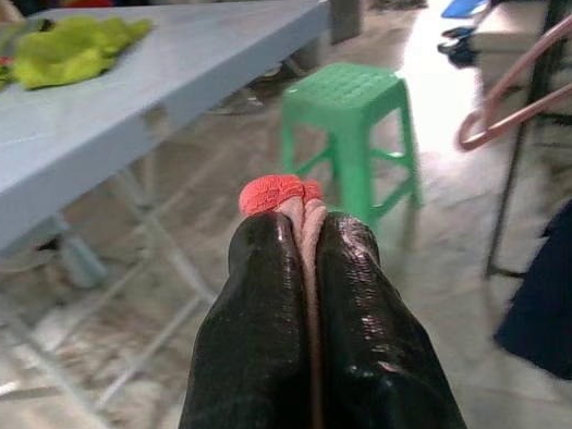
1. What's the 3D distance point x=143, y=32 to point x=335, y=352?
I'd say 66.3 cm.
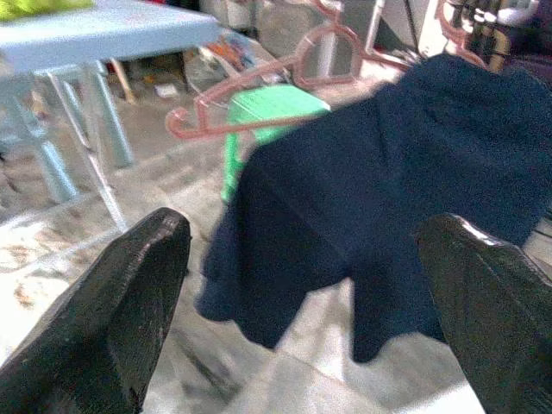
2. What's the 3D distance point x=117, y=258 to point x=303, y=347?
I'd say 91.8 cm.
